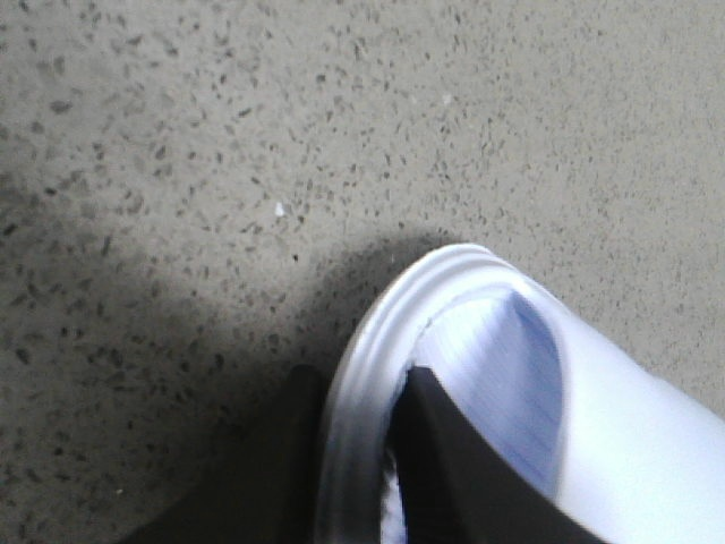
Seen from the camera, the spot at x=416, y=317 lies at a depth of 11 centimeters.
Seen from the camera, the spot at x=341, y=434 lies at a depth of 9 centimeters.
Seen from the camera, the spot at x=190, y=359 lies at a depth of 11 centimeters.
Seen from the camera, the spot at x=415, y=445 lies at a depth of 10 centimeters.
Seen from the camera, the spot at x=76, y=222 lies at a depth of 10 centimeters.
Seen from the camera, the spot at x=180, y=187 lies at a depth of 11 centimeters.
